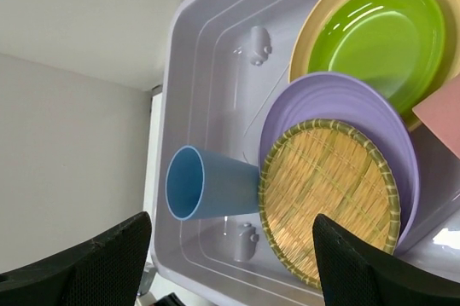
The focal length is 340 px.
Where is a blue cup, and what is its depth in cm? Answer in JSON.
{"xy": [206, 184], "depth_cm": 35.7}
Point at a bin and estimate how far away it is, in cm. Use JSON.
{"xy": [211, 60], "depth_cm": 53.1}
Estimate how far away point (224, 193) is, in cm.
37.8
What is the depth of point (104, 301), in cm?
10.1
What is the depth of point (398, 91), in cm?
32.3
